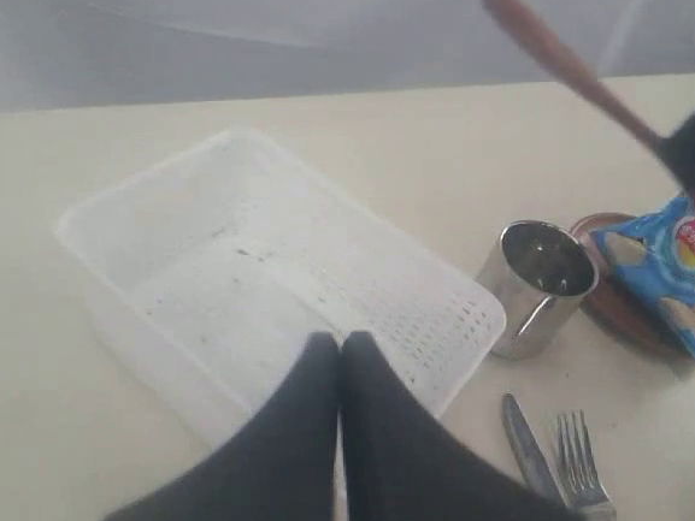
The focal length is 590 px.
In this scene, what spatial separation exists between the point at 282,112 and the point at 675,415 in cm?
44.8

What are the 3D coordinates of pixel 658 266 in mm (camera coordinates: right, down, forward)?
(250, 4, 483)

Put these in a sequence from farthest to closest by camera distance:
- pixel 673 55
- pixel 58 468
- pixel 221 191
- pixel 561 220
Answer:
1. pixel 673 55
2. pixel 561 220
3. pixel 221 191
4. pixel 58 468

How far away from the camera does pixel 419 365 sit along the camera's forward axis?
0.43 m

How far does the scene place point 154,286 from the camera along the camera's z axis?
0.43 metres

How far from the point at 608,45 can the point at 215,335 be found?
96.7cm

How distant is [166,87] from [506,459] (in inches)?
28.09

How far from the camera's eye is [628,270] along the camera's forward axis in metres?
0.50

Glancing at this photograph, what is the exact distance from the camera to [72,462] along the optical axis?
1.117 ft

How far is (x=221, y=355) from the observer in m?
0.40

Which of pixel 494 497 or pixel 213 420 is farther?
pixel 213 420

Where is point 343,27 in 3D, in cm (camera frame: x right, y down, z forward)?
(-0.6, -35.7, 89.1)

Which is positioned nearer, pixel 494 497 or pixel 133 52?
pixel 494 497

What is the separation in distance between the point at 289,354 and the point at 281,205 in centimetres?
11.8

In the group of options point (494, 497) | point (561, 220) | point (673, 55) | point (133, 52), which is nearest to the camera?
point (494, 497)

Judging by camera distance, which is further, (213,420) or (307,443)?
(213,420)

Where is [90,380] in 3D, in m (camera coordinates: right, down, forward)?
(-0.159, 0.074, 0.375)

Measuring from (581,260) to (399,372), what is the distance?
0.15 metres

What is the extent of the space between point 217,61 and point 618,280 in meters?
0.64

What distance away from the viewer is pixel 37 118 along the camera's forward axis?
536 millimetres

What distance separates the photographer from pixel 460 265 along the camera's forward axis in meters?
0.51

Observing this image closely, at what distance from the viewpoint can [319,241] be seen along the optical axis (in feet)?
1.50

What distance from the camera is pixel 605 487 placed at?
0.39 metres
